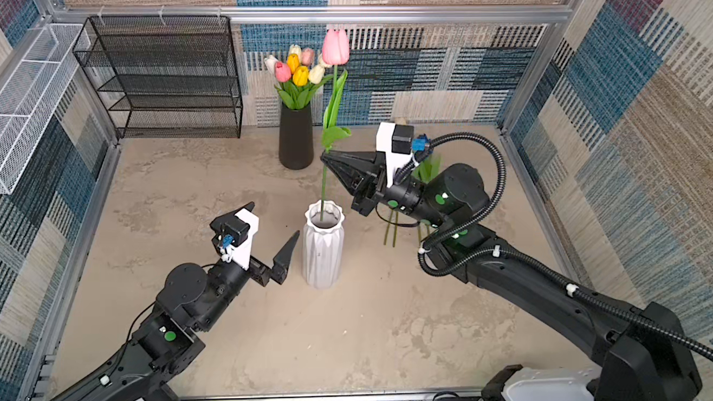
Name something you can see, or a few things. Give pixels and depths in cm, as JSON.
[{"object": "black cylindrical vase", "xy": [296, 143], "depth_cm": 112.4}, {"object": "black wire shelf rack", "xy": [158, 77], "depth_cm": 113.1}, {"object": "white wire mesh basket", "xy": [51, 64], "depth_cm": 89.2}]
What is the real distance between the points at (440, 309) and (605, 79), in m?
0.610
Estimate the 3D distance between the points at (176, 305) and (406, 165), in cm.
35.9
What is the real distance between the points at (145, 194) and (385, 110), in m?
0.733
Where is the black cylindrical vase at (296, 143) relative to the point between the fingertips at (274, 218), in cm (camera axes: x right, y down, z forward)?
3.7, -15.2, 42.1
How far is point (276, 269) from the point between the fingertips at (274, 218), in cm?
9.5
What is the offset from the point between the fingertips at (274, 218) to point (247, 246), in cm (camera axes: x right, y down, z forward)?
-3.3, 2.9, -10.6
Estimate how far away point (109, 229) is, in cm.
102.6
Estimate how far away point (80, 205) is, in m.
1.090
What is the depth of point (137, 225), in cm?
102.8
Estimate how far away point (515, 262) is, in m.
0.538
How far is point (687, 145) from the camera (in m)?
0.700
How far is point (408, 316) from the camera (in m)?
0.880
